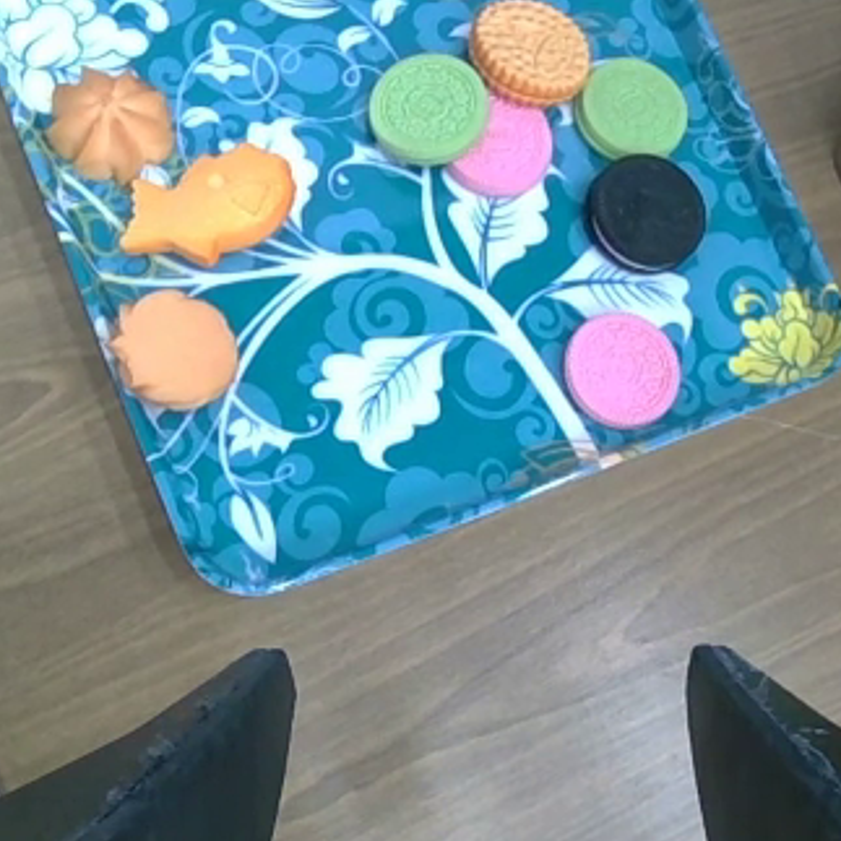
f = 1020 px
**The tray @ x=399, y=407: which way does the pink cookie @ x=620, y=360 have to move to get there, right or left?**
left

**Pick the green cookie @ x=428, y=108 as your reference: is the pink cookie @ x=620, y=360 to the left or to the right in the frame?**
right

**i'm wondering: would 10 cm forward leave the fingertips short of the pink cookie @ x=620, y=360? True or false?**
true

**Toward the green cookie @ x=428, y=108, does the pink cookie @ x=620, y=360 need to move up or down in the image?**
up

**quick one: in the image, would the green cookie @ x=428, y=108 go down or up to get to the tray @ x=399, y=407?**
down

